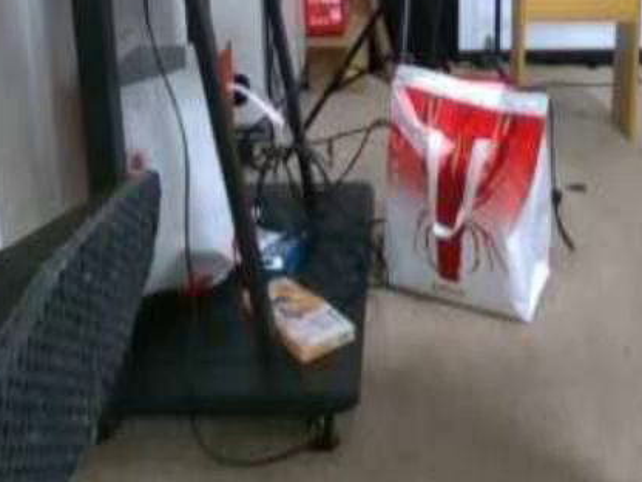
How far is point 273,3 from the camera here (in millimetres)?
1491

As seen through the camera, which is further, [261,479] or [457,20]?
[457,20]

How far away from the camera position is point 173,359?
1.127m

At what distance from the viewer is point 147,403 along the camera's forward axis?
3.509ft

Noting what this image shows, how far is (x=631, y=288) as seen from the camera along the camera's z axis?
138.9 centimetres

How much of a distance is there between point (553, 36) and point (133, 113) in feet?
6.809

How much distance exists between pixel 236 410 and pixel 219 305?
0.210m

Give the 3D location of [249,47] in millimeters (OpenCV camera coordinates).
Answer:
(-165, -348, 1805)

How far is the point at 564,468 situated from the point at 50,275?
1.012 metres

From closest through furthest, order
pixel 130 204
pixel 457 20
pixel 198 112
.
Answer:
pixel 130 204
pixel 198 112
pixel 457 20

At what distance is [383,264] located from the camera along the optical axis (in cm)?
144.9

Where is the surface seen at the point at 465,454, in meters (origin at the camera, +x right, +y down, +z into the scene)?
(0.203, 0.221, 1.048)

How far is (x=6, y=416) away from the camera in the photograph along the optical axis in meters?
0.081

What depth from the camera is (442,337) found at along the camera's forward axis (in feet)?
4.243

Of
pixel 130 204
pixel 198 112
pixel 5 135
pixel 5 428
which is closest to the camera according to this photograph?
pixel 5 428

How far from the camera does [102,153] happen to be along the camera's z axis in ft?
3.411

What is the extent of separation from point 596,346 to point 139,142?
774 mm

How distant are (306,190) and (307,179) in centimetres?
2.5

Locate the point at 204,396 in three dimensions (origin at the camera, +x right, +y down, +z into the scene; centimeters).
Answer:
(-15.3, 15.6, 105.9)

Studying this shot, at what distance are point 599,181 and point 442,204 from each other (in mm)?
723

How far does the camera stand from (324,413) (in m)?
1.043

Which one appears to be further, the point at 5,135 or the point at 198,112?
the point at 198,112

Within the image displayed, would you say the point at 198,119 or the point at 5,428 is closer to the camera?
the point at 5,428
